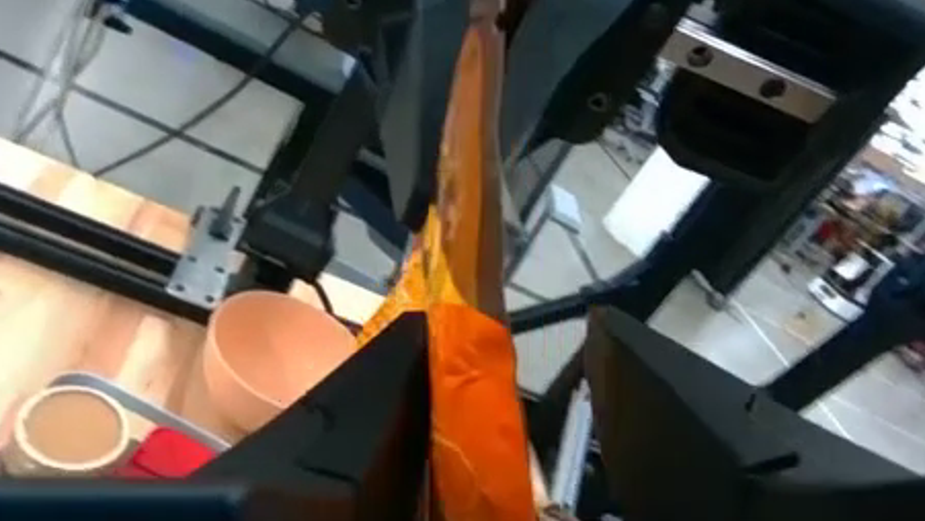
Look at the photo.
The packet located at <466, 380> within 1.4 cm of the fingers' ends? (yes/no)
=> no
